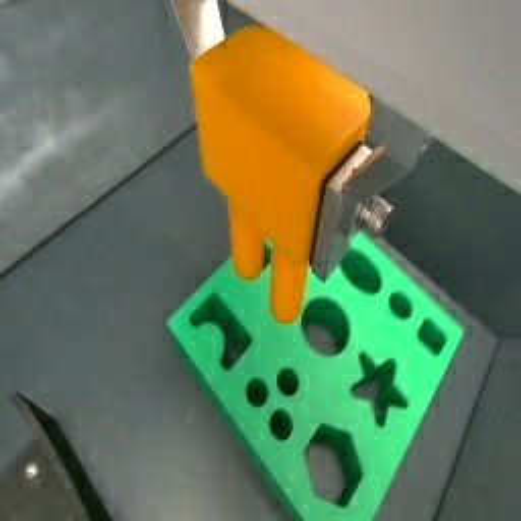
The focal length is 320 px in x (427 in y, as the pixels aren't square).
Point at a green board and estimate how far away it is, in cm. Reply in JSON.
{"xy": [351, 383], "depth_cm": 31.4}
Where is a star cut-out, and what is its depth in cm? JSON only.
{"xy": [377, 385], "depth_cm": 36.1}
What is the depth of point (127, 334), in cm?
37.4
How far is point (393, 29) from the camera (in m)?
0.062
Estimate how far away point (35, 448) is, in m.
0.310
